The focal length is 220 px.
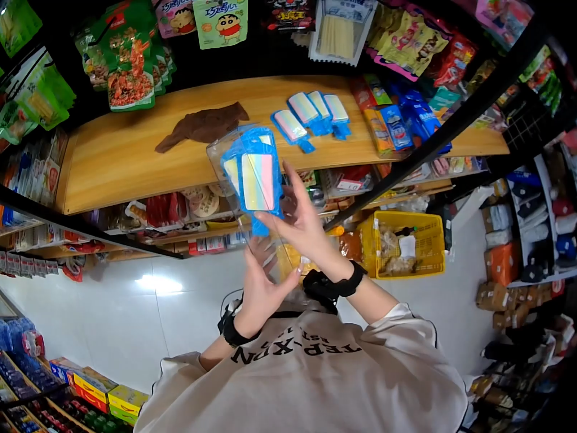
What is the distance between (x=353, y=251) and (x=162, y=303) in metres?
1.228

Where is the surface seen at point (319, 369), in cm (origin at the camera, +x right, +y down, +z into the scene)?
(4.2, 18.2, 21.8)

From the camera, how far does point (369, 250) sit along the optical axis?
1252 millimetres

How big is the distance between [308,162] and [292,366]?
0.376 m

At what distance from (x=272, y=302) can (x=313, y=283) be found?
0.079 meters

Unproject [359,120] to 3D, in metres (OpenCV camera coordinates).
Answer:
(0.182, -0.237, 0.500)

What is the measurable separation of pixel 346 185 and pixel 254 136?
342mm

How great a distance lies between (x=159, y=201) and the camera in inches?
19.47

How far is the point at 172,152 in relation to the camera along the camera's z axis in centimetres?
41.3

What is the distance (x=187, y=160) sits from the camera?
41.4 centimetres

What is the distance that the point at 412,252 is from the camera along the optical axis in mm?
1453

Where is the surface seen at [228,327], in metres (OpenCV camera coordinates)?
(-0.092, 0.178, 0.315)

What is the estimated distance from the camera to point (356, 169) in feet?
1.925

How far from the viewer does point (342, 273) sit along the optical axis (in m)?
0.312

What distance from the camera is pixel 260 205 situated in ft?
0.958

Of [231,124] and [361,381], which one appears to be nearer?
[361,381]

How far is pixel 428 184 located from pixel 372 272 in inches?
23.00

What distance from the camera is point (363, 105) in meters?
0.493

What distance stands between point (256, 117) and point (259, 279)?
350mm
